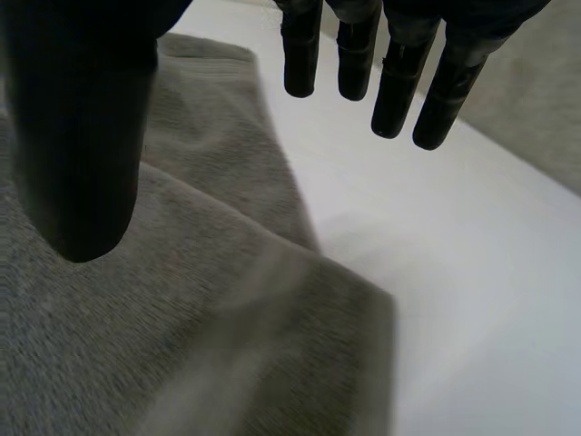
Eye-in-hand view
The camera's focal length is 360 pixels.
(1) Relative to the camera, is the surface at (379,206) nearer than the surface at (430,312)? Return a boolean.
Solution: False
(2) Can you tell if the surface at (476,173) is more than 90 cm away from the camera? Return a boolean.
Solution: False
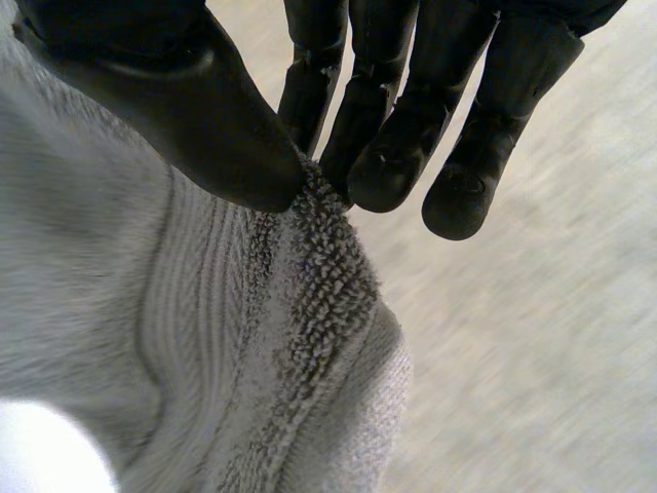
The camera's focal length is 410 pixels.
(3) Can you tell if the surface at (640,106) is more than 30 cm away from the camera? Return a boolean.
Solution: True
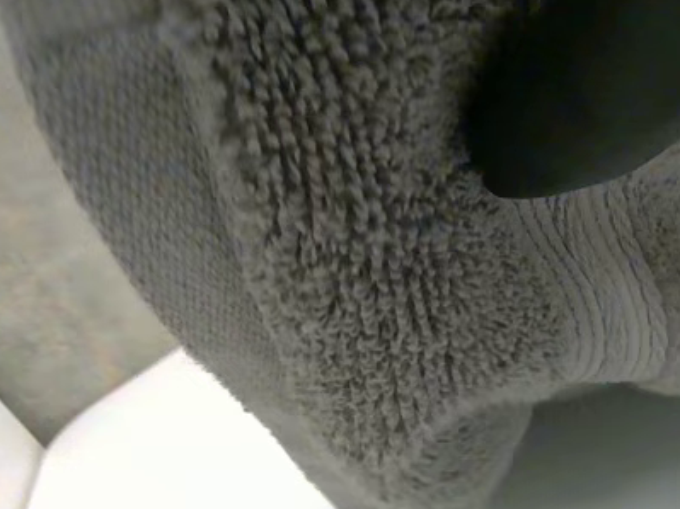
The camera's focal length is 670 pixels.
(4) Can you tell if the surface at (53,247) is more than 100 cm away from the camera? Return a boolean.
Solution: False
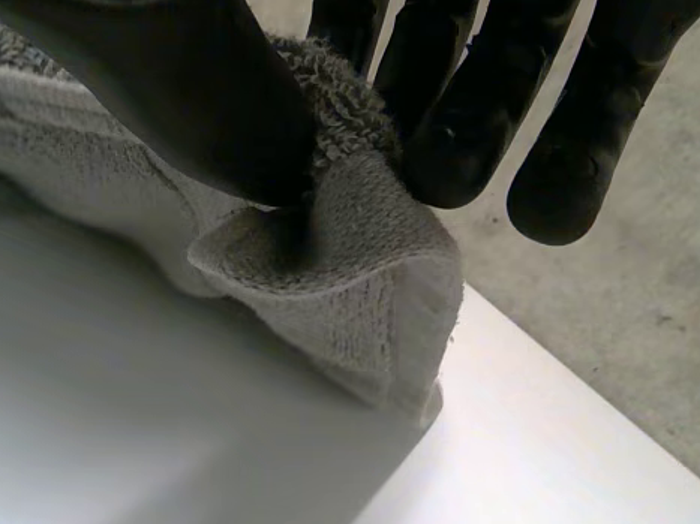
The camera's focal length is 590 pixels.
(5) Can you tell if the surface at (628,327) is more than 140 cm away from the camera? Return a boolean.
Solution: False
